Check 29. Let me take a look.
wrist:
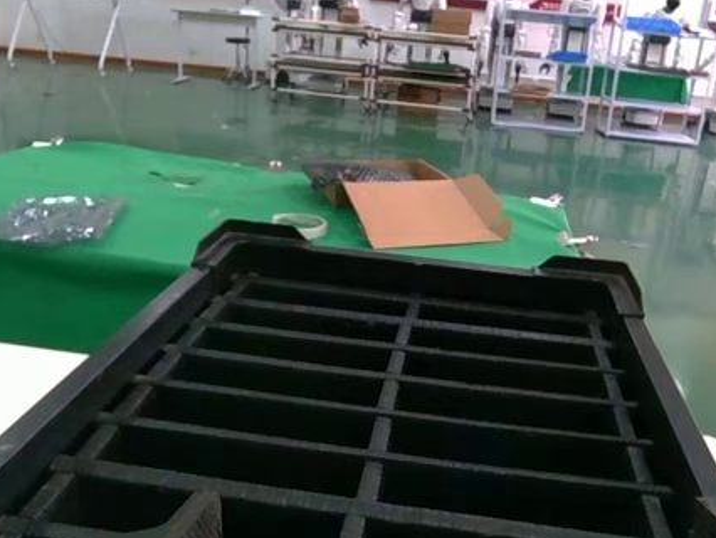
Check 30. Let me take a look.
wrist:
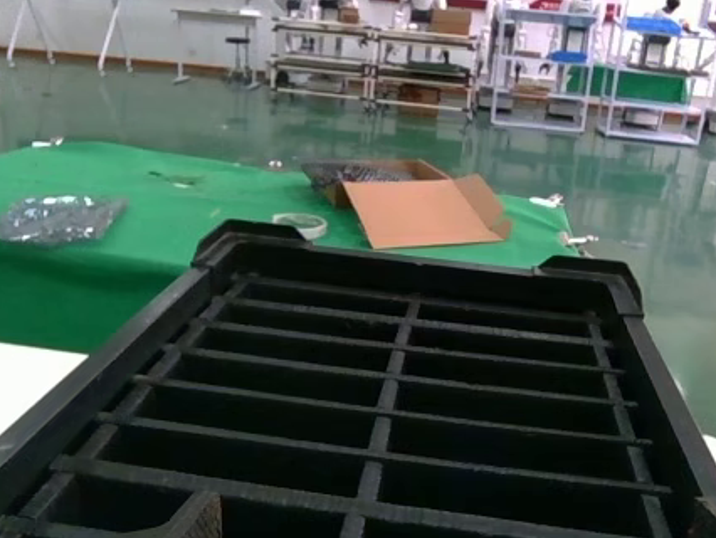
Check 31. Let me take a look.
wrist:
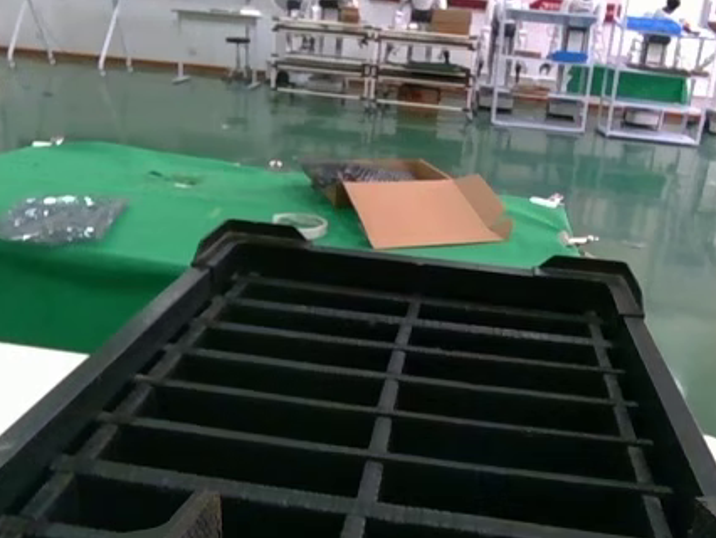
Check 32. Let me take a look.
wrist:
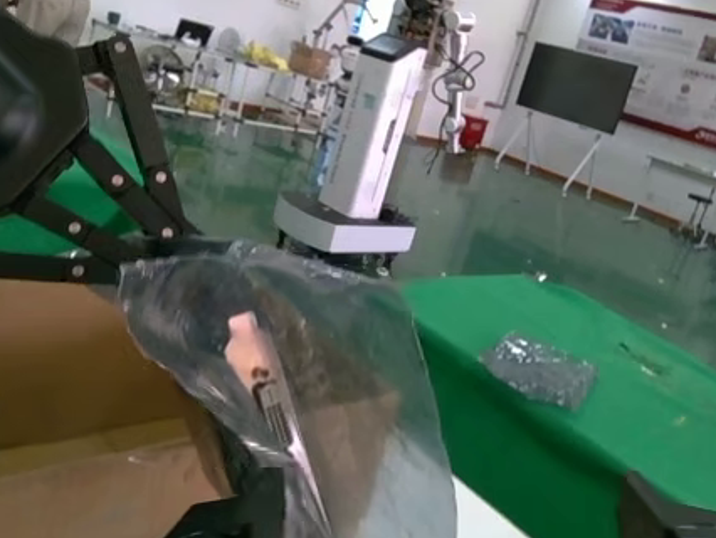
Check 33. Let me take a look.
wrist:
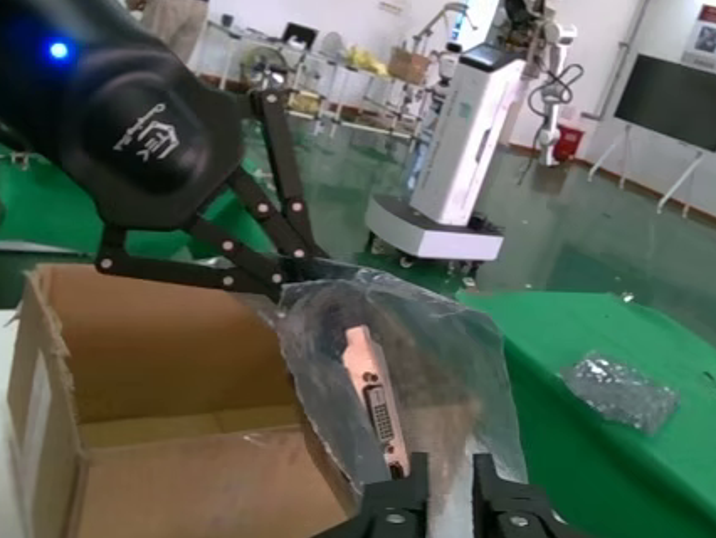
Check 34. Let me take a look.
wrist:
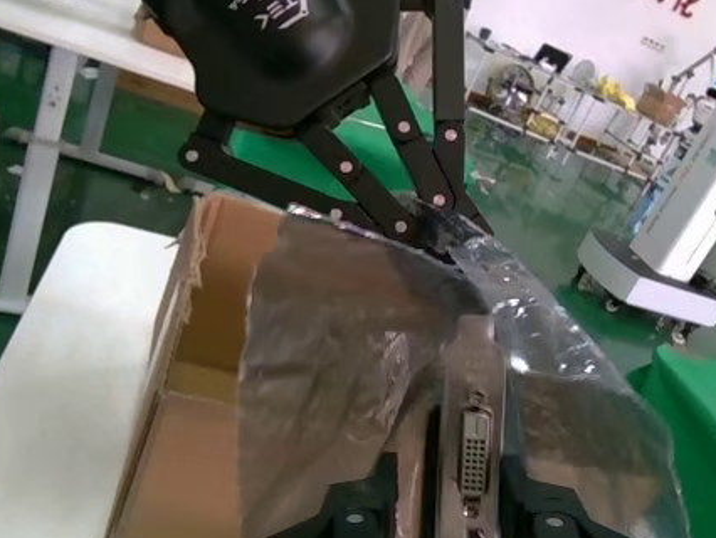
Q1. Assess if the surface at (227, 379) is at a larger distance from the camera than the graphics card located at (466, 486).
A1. Yes

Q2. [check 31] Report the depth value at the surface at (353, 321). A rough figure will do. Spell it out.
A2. Forty-eight centimetres

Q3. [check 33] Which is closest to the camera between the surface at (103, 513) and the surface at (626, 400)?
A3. The surface at (103, 513)

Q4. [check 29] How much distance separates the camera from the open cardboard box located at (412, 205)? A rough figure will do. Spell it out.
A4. One hundred centimetres

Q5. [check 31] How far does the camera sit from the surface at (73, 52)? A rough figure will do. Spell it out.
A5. Six hundred eighty-five centimetres

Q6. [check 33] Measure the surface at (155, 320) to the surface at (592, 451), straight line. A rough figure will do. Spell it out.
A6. Sixty-nine centimetres

